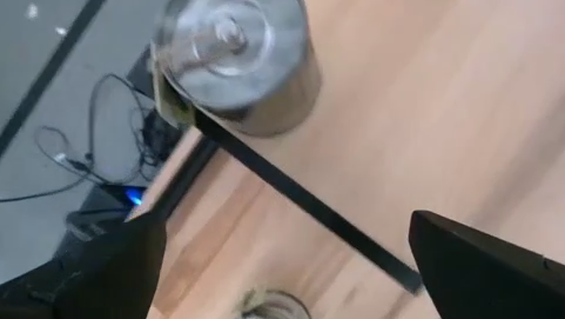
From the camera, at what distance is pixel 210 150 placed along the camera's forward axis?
16.41 inches

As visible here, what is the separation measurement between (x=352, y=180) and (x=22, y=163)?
1.594 metres

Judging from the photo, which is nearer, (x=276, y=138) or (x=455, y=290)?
(x=455, y=290)

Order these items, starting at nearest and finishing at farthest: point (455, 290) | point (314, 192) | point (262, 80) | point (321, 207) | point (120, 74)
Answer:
point (455, 290) < point (262, 80) < point (321, 207) < point (314, 192) < point (120, 74)

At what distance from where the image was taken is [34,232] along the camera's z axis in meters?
1.397

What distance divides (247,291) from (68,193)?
125.3 centimetres

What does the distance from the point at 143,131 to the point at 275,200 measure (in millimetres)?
1085

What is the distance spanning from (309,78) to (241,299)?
27.5cm

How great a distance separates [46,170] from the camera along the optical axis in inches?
55.48

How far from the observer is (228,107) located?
178mm

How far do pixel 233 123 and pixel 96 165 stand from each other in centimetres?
132.7

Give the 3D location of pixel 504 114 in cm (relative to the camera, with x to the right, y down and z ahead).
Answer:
(13.5, -2.7, 24.1)

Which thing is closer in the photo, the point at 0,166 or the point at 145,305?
the point at 145,305

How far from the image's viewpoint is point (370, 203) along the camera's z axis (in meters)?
0.247

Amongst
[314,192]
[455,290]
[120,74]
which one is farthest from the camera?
[120,74]

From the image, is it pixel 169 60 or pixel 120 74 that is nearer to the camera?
pixel 169 60

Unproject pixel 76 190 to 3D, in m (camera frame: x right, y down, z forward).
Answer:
(-0.777, 0.115, 1.380)

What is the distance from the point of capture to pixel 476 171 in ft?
0.788

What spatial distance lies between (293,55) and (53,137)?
1.531 m

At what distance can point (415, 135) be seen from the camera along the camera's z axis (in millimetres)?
248

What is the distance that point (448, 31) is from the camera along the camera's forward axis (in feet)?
0.825

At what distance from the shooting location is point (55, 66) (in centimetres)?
144.1

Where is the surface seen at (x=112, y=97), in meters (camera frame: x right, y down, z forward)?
(-0.642, -0.235, 1.389)
